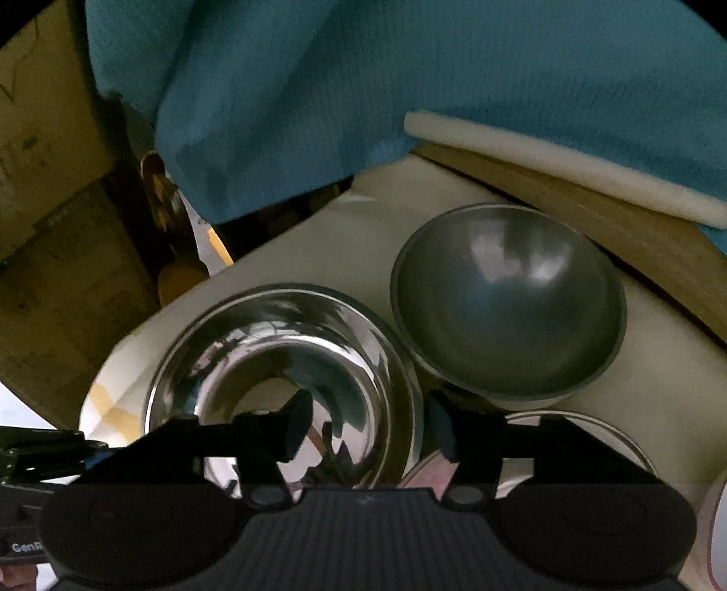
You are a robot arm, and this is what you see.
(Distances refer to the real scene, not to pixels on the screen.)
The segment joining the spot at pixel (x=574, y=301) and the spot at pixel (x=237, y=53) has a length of 21.7cm.
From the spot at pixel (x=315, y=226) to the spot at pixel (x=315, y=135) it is 7.3cm.
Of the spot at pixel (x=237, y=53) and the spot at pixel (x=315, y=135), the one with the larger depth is the spot at pixel (x=315, y=135).
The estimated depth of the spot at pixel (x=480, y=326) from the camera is 17.8cm.
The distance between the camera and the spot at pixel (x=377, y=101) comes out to 19.7cm.
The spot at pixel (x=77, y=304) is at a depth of 19.3cm.
